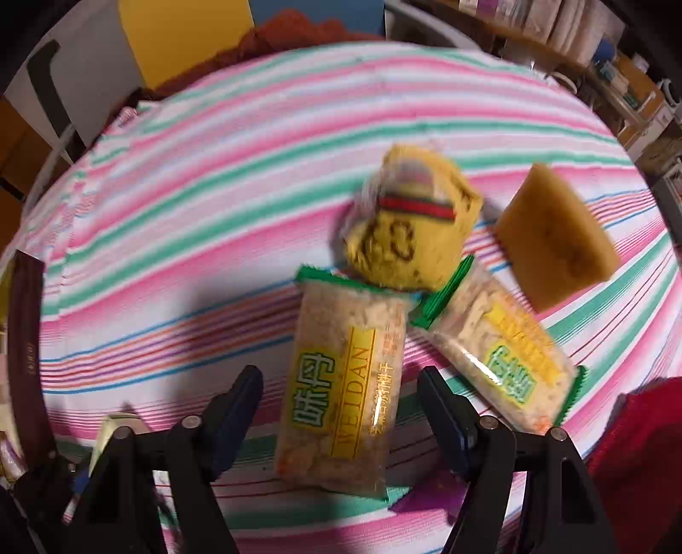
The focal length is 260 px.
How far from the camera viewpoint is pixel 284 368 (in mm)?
136

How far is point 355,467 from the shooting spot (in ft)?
0.32

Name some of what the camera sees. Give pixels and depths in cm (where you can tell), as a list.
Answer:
- orange-brown block [554,239]: 10.1 cm
- clear rice-cracker pack [337,333]
- dark brown box [26,341]
- purple packet [426,494]

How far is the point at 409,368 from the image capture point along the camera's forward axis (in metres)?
0.13

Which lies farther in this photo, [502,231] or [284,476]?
[502,231]

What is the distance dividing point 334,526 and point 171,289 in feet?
0.58

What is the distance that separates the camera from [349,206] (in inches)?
6.13

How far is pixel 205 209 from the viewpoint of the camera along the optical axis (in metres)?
0.16

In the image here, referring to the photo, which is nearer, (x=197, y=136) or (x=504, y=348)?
(x=504, y=348)

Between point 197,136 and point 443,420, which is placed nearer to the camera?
point 443,420

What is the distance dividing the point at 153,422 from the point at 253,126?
0.23 metres

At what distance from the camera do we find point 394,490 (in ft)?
0.37

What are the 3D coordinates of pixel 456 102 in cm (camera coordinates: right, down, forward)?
(11.3, -18.6, 17.8)

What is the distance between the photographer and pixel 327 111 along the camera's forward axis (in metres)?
0.18

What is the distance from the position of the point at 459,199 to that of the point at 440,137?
0.09 m

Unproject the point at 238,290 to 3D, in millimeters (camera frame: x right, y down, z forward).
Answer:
(-58, -5, 147)

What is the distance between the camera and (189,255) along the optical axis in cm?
15.3

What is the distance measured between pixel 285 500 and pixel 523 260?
0.20 meters
